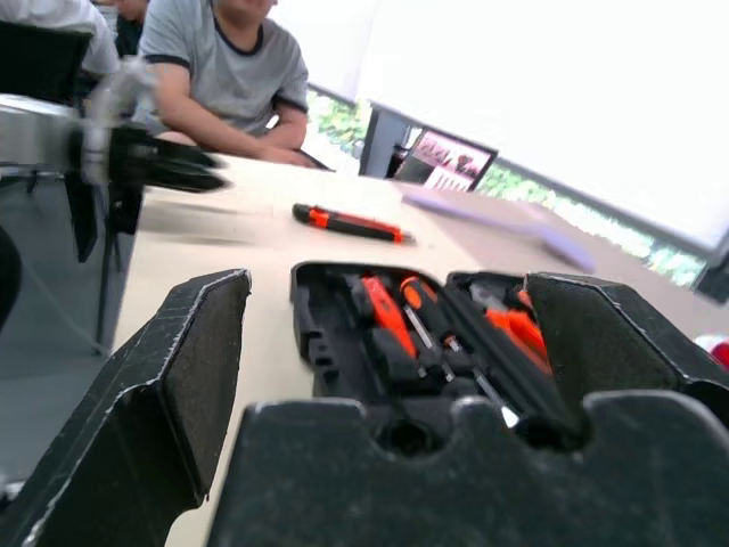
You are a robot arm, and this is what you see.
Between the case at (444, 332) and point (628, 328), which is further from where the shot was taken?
The case at (444, 332)

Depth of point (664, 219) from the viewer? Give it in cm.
Roughly 82.0 cm

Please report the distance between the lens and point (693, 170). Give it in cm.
Roughly 78.5 cm

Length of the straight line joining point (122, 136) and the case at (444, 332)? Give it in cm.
Roughly 32.8 cm

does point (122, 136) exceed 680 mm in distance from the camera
No

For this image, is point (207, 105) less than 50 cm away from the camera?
No

